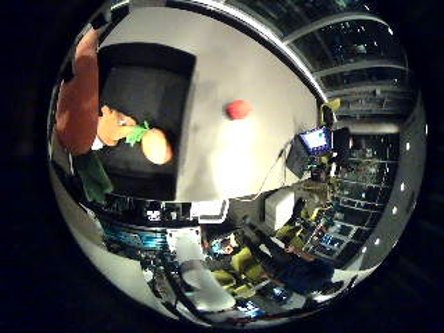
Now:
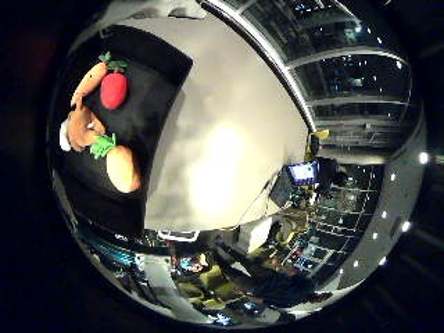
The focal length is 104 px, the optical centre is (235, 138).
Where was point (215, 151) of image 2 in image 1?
[229, 126]
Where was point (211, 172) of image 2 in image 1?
[229, 144]
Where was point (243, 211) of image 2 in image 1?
[263, 179]
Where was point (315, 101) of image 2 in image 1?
[321, 72]
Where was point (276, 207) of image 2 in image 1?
[294, 176]
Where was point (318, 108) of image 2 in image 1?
[326, 78]
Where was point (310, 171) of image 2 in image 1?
[321, 137]
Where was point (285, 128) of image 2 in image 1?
[291, 99]
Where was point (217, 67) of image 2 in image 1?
[216, 57]
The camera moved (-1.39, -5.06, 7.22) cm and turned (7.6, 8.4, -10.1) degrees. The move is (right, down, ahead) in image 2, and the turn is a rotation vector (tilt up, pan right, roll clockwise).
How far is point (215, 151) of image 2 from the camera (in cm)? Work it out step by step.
Match in image 1: (229, 126)
Lens distortion: small
Without the rotation = (229, 126) rotated by (-7.6, -8.4, 10.1) degrees = (215, 137)
Shift in y = 137 − 151 = -14 px
Pixels from centre = 137 − 138 = -1 px
Depth = (focal length × move down − pixels from centre × move ahead) ÷ shift = (104 × (-5.06) − (-1) × 7.22) ÷ (-14) = (-526.24 − (-7.22)) ÷ (-14) = -519.02 ÷ (-14) = 37.1 cm
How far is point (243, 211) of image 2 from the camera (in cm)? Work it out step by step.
Match in image 1: (263, 179)
Lens distortion: too large to triangulate
Depth by eye ≈ 47.4 cm
